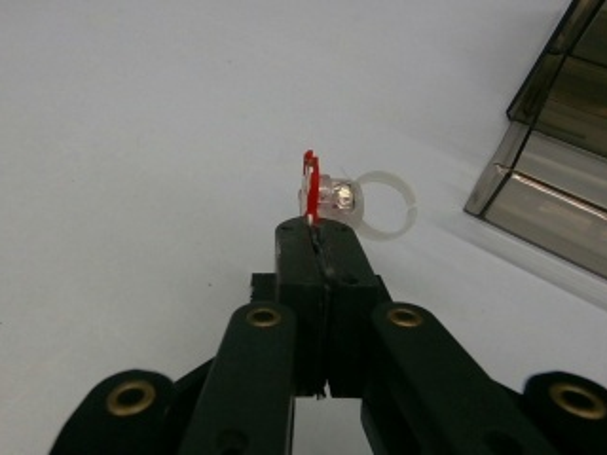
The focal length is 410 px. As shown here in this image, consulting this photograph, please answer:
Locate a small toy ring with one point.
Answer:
(349,200)

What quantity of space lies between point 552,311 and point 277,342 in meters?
0.130

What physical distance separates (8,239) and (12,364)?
53 millimetres

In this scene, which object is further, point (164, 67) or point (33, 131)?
point (164, 67)

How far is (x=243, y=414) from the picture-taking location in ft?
0.165

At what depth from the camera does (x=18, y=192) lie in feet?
0.557

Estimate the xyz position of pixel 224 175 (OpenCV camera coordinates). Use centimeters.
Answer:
(-3.5, -2.3, 18.2)

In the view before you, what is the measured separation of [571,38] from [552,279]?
101 mm

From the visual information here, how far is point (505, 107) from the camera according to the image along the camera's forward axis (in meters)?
0.221

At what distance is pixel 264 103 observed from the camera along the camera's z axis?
0.697 ft

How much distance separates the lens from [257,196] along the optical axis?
0.177m

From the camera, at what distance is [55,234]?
0.521 ft

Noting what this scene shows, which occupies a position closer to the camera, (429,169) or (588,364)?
(588,364)

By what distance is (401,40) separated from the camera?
253 mm

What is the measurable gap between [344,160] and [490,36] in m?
0.146

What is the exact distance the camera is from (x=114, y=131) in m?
0.194

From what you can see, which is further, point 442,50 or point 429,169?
point 442,50

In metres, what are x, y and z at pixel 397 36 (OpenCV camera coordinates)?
(0.057, -0.117, 0.256)
